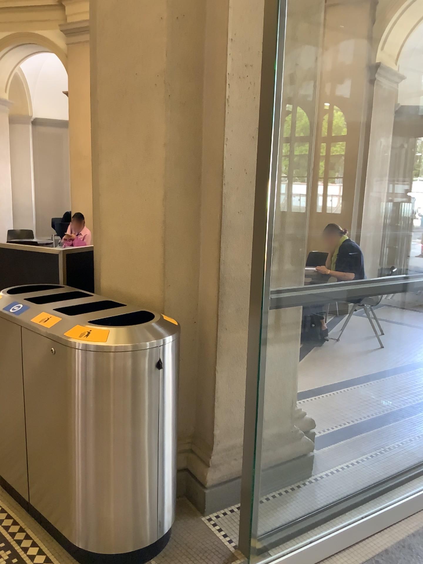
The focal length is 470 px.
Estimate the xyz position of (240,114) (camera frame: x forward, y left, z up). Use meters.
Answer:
(2.10, -0.12, 0.74)

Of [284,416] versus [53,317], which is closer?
[53,317]

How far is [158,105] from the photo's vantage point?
216cm

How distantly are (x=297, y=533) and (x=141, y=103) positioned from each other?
2159mm

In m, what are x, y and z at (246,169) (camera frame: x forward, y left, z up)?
(2.17, -0.16, 0.51)

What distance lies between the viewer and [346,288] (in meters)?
2.13

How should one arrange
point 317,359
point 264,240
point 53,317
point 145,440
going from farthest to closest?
point 317,359, point 53,317, point 145,440, point 264,240

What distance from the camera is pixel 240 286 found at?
229 centimetres

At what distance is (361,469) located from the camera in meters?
2.72

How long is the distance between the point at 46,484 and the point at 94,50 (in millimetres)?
2126

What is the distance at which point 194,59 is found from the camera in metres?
2.16

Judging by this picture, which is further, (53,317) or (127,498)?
(53,317)

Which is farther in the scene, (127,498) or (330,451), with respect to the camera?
(330,451)

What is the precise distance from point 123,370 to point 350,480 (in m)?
1.58

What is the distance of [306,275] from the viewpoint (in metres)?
2.51

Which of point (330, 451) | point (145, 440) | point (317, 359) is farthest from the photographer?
point (317, 359)

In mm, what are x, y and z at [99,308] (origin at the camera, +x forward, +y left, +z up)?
(2268, 546, -136)

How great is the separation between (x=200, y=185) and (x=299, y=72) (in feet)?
2.37

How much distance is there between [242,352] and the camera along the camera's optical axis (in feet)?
7.66

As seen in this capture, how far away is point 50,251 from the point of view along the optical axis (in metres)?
2.88

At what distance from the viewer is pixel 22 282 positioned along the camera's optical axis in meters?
2.97

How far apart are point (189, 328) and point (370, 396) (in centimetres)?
202

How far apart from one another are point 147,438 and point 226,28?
176 centimetres
